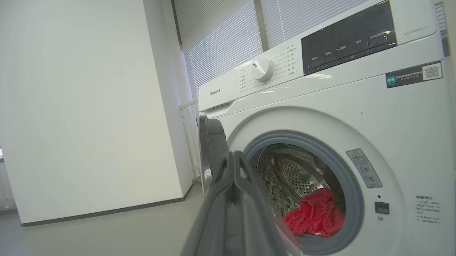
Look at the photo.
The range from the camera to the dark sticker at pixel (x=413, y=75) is 0.24 meters.
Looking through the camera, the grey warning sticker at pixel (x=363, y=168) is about 0.31 meters away.
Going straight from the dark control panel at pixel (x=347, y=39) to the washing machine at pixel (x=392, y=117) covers 0.16 meters.
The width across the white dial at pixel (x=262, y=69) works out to 0.06 meters.
